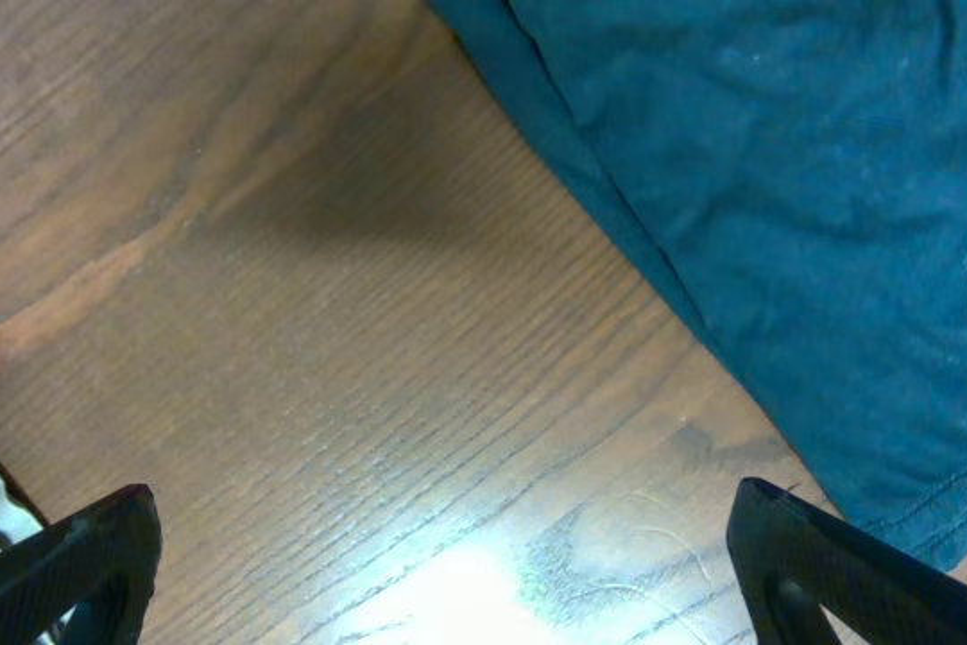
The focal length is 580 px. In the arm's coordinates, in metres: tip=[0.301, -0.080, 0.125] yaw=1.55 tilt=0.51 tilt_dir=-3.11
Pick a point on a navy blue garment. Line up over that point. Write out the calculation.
Navy blue garment: pixel (803, 180)
Where the gripper would land: (450, 435)
Gap right in the image: about 0.139 m
Gap up in the image: about 0.102 m
Image right, in the arm's axes = (cos(yaw), sin(yaw)) = (cos(1.55), sin(1.55)) = (0.021, 1.000)
Image up, in the arm's axes = (-sin(yaw), cos(yaw)) = (-1.000, 0.021)
Move = gap right * image right + gap up * image up = 0.139 * (0.021, 1.000) + 0.102 * (-1.000, 0.021) = (-0.099, 0.141) m
New position = tip + move = (0.301, -0.080) + (-0.099, 0.141) = (0.202, 0.061) m
Distance to move = sqrt((-0.099)^2 + 0.141^2) = 0.172 m
Already lined up (within 0.02 m)? 0.172 >= 0.02, so no
